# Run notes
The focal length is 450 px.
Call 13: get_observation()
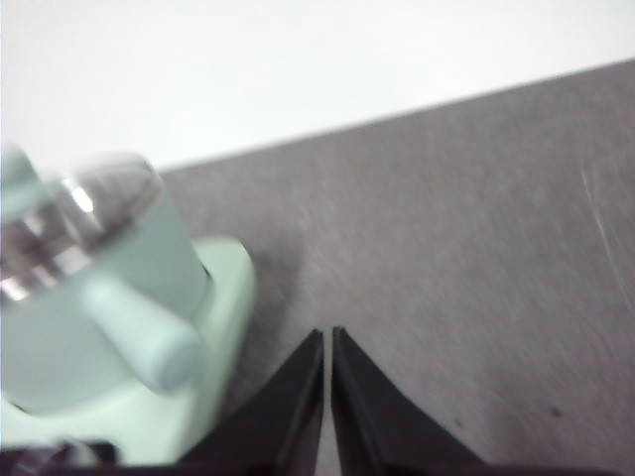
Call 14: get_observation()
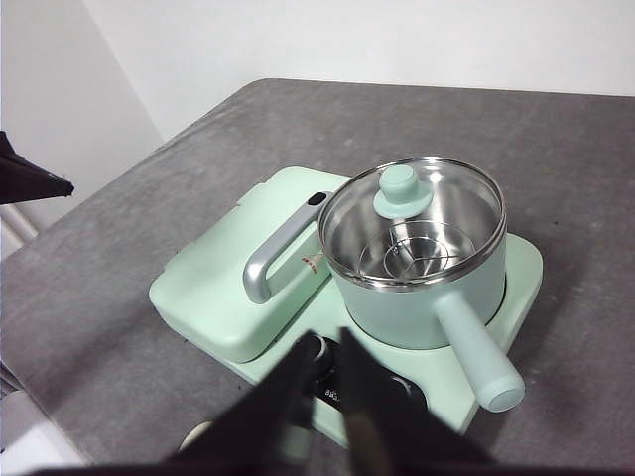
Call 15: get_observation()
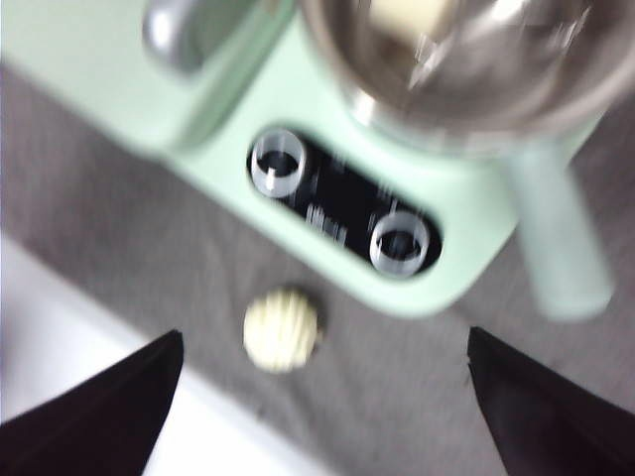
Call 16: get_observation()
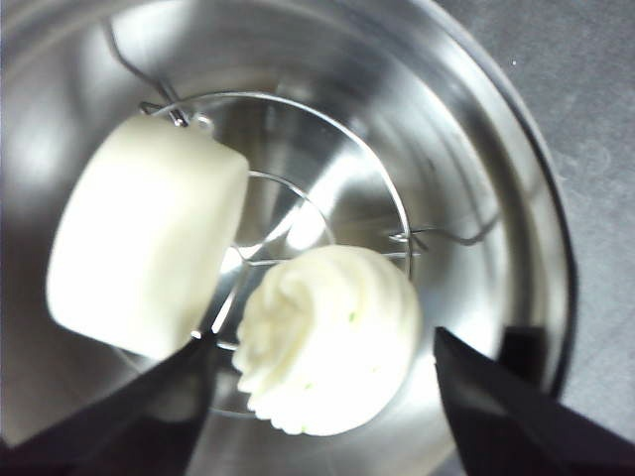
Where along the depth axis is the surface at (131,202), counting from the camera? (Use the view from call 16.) 101 millimeters
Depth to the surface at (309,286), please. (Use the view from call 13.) 399 millimeters
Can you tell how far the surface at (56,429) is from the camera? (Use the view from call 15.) 75 millimeters
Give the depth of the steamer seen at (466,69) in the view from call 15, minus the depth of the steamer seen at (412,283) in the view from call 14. -112 millimeters
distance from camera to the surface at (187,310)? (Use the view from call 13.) 298 millimeters
